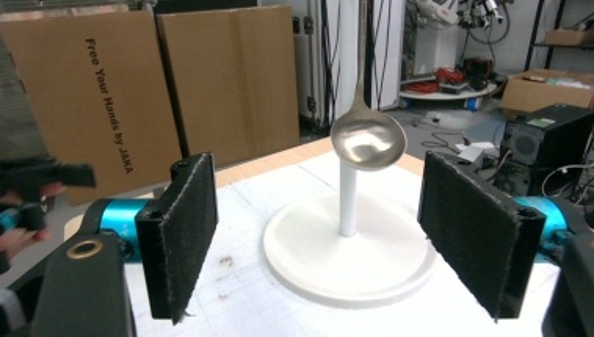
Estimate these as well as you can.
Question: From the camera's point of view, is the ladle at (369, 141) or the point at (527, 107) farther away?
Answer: The point at (527, 107) lies farther out.

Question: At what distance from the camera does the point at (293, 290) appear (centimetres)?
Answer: The depth is 35.7 centimetres.

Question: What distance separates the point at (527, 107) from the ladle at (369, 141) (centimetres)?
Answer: Around 267.6 centimetres, point to point.

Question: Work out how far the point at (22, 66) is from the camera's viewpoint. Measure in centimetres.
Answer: About 146.2 centimetres from the camera.

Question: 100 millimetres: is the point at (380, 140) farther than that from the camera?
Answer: Yes.

